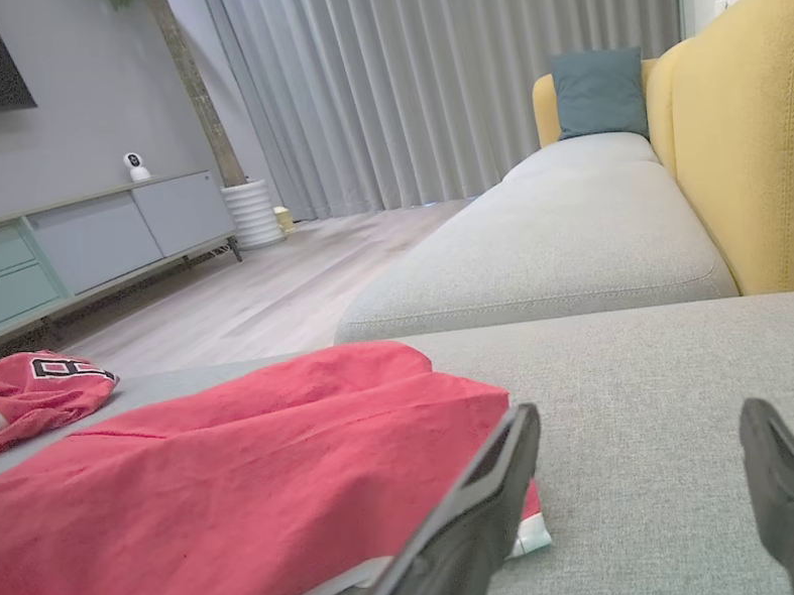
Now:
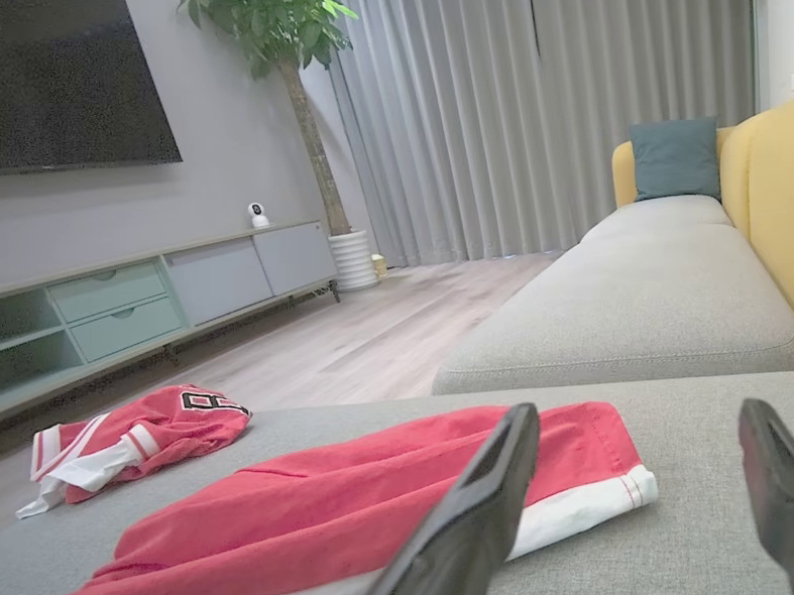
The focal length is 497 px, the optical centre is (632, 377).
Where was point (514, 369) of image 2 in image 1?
[420, 316]
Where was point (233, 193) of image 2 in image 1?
[103, 142]
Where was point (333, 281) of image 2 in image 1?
[232, 238]
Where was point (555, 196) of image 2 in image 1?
[474, 136]
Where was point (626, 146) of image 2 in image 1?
[546, 80]
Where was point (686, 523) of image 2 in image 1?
[580, 453]
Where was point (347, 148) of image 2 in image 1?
[234, 87]
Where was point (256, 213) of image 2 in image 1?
[134, 164]
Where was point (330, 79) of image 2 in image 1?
[207, 7]
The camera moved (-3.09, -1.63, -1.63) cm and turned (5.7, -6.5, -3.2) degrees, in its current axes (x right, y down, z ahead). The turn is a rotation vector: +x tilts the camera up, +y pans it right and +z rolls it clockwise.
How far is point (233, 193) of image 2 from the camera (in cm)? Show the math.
Same point in image 1: (103, 142)
Lens distortion: too large to triangulate
Depth ≈ 270.3 cm
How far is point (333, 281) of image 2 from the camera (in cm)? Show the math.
Same point in image 1: (232, 238)
Lens distortion: too large to triangulate
Depth ≈ 310.2 cm
